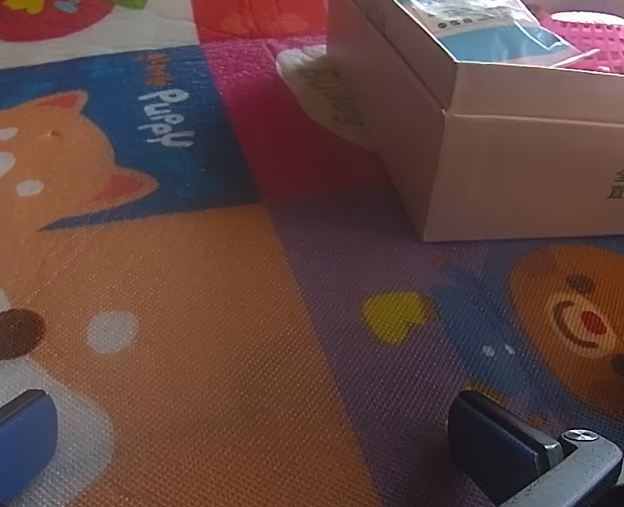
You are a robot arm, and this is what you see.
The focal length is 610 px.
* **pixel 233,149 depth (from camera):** 26.7 cm
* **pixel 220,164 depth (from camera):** 25.6 cm
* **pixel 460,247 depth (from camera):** 21.8 cm
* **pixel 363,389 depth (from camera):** 16.5 cm
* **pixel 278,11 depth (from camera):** 41.6 cm
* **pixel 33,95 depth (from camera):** 30.7 cm
